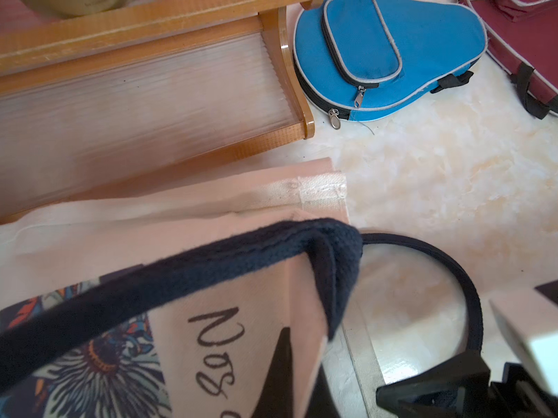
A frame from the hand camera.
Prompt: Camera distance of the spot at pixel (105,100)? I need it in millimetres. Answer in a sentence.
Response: The estimated depth of the spot at pixel (105,100) from the camera is 317 millimetres.

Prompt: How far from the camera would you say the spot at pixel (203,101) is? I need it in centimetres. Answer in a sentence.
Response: The spot at pixel (203,101) lies at roughly 32 centimetres from the camera.

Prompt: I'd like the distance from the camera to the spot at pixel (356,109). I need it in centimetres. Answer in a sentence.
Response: The spot at pixel (356,109) has a depth from the camera of 30 centimetres.

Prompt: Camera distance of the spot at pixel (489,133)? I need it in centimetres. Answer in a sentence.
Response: The spot at pixel (489,133) appears at a camera distance of 32 centimetres.

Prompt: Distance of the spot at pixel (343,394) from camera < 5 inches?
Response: No

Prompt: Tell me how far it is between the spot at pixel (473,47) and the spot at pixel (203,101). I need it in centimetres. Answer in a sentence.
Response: A straight line from the spot at pixel (473,47) to the spot at pixel (203,101) would be 39 centimetres long.

